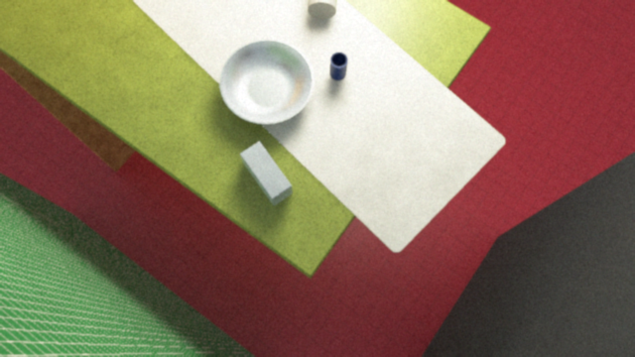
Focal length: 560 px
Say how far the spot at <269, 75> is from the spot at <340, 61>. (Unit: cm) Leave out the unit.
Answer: 12.4
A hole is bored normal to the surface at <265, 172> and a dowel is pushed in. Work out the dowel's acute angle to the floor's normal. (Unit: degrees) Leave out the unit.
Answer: 0
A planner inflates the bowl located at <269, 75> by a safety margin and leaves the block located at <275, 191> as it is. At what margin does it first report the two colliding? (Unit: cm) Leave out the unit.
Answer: 3.2
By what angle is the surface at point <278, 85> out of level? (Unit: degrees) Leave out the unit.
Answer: 0
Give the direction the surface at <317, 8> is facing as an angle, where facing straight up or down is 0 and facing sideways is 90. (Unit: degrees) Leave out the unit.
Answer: 90
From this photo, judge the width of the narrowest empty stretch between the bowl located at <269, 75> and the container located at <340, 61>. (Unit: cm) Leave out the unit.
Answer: 3.0
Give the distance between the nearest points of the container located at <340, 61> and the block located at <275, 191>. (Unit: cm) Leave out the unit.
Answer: 17.5
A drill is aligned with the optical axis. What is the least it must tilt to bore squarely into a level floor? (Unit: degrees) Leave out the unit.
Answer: 17
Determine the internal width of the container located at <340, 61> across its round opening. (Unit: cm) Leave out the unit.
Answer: 2.5
